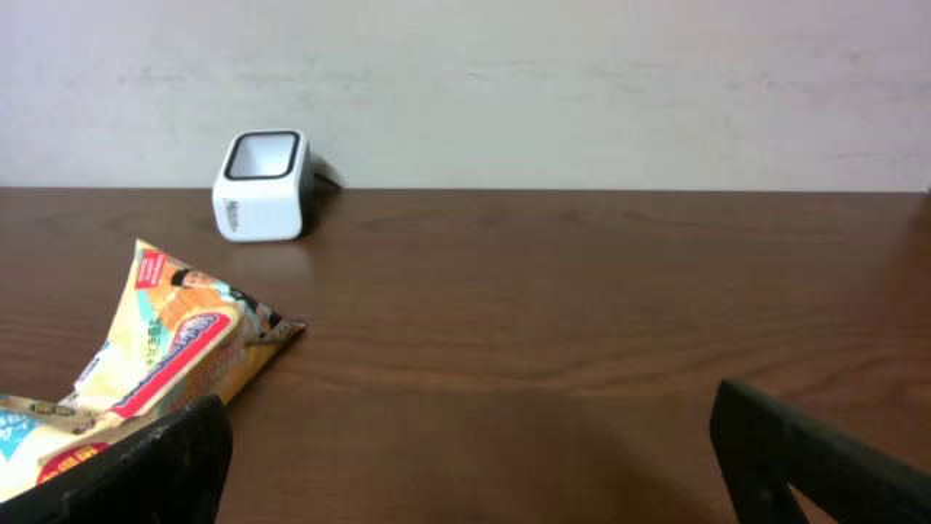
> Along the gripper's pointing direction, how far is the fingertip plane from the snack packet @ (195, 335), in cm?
17.0 cm.
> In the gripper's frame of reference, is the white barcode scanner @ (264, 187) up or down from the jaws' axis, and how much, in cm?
5.6 cm down.
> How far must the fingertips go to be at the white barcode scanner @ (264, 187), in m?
0.432 m.
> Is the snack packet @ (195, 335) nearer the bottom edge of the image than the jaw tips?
No.
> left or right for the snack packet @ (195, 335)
Left.
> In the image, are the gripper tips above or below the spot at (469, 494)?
Above.
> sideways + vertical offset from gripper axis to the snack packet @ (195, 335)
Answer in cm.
16.4 cm left and 9.0 cm down.
